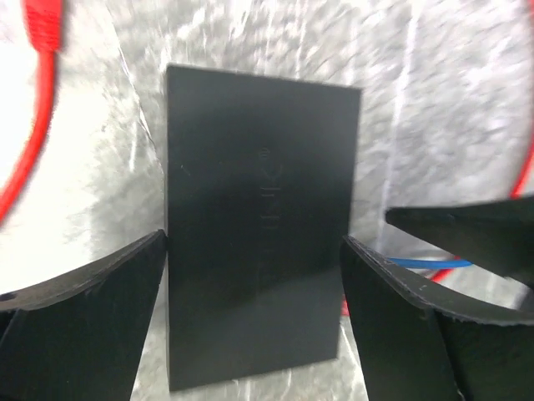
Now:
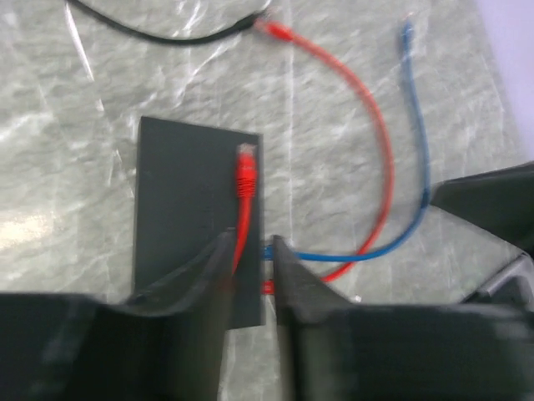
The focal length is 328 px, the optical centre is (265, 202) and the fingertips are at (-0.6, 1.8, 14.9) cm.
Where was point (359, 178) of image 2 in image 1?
[489, 150]
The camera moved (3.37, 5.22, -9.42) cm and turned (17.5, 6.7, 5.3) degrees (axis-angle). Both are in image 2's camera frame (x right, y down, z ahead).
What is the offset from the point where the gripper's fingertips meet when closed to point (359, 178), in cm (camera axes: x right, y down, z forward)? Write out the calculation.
Same point in image 1: (489, 150)
Lens distortion: small
With the camera's turn undone = (489, 150) rotated by (-17.5, -6.7, -5.3) degrees = (434, 234)
Disparity in x = 434 - 359 = 75 px
Pixels from centre = 434 - 265 = 169 px
Depth = (focal length × move right - pixels from centre × move ahead) / disparity = (328 × 3.37 - 169 × (-9.42)) / 75 = (1105.36 - (-1591.98)) / 75 = 2697.34 / 75 = 36.0 cm
Right of the camera = (x - centre x) × depth / focal length = (359 - 265) × 36.0 / 328 = 10.3 cm
Down from the camera = (y - centre y) × depth / focal length = (178 - 202) × 36.0 / 328 = -2.6 cm
Offset = (right, down, depth) - fingertips = (10.3, -2.6, 36.0) - (-0.6, 1.8, 14.9) = (10.9, -4.4, 21.1) cm
Between the fingers? no
